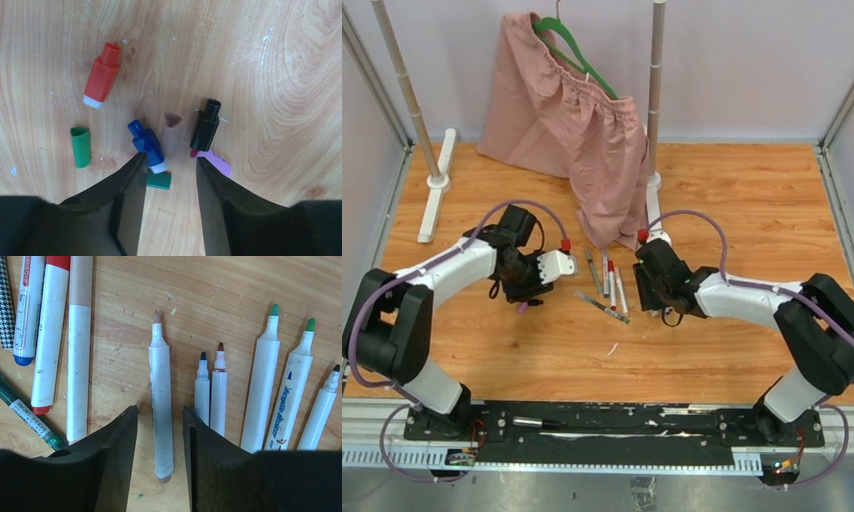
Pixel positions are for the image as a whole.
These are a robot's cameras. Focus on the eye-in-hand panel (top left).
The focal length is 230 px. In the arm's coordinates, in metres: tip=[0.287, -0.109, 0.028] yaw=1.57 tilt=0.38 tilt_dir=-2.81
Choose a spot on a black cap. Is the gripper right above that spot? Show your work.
Black cap: at (205, 124)
Going straight down, the gripper lands at: (174, 144)
Gap right in the image: about 0.020 m
Gap up in the image: about 0.023 m
Image right, in the arm's axes = (cos(yaw), sin(yaw)) = (cos(1.57), sin(1.57)) = (0.001, 1.000)
Image up, in the arm's axes = (-sin(yaw), cos(yaw)) = (-1.000, 0.001)
Move = gap right * image right + gap up * image up = 0.020 * (0.001, 1.000) + 0.023 * (-1.000, 0.001) = (-0.023, 0.020) m
Goal = tip + move = (0.287, -0.109) + (-0.023, 0.020) = (0.264, -0.089) m
Length of the move = sqrt((-0.023)^2 + 0.020^2) = 0.030 m
Lined up (within 0.02 m)? 0.030 >= 0.02, so no
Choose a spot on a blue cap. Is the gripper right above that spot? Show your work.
Blue cap: at (147, 145)
Going straight down, the gripper lands at: (174, 144)
Gap right in the image: about -0.017 m
Gap up in the image: about 0.005 m
Image right, in the arm's axes = (cos(yaw), sin(yaw)) = (cos(1.57), sin(1.57)) = (0.001, 1.000)
Image up, in the arm's axes = (-sin(yaw), cos(yaw)) = (-1.000, 0.001)
Move = gap right * image right + gap up * image up = -0.017 * (0.001, 1.000) + 0.005 * (-1.000, 0.001) = (-0.005, -0.017) m
Goal = tip + move = (0.287, -0.109) + (-0.005, -0.017) = (0.282, -0.126) m
Length of the move = sqrt((-0.005)^2 + (-0.017)^2) = 0.018 m
Lined up (within 0.02 m)? 0.018 < 0.02, so yes
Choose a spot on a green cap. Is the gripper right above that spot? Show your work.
Green cap: at (81, 146)
Going straight down, the gripper lands at: (174, 144)
Gap right in the image: about -0.065 m
Gap up in the image: about -0.001 m
Image right, in the arm's axes = (cos(yaw), sin(yaw)) = (cos(1.57), sin(1.57)) = (0.001, 1.000)
Image up, in the arm's axes = (-sin(yaw), cos(yaw)) = (-1.000, 0.001)
Move = gap right * image right + gap up * image up = -0.065 * (0.001, 1.000) + (-0.001) * (-1.000, 0.001) = (0.001, -0.065) m
Goal = tip + move = (0.287, -0.109) + (0.001, -0.065) = (0.288, -0.174) m
Length of the move = sqrt(0.001^2 + (-0.065)^2) = 0.065 m
Lined up (within 0.02 m)? 0.065 >= 0.02, so no
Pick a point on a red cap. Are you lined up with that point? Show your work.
Red cap: at (102, 74)
Going straight down, the gripper lands at: (174, 144)
Gap right in the image: about -0.041 m
Gap up in the image: about 0.052 m
Image right, in the arm's axes = (cos(yaw), sin(yaw)) = (cos(1.57), sin(1.57)) = (0.001, 1.000)
Image up, in the arm's axes = (-sin(yaw), cos(yaw)) = (-1.000, 0.001)
Move = gap right * image right + gap up * image up = -0.041 * (0.001, 1.000) + 0.052 * (-1.000, 0.001) = (-0.052, -0.041) m
Goal = tip + move = (0.287, -0.109) + (-0.052, -0.041) = (0.235, -0.150) m
Length of the move = sqrt((-0.052)^2 + (-0.041)^2) = 0.066 m
Lined up (within 0.02 m)? 0.066 >= 0.02, so no
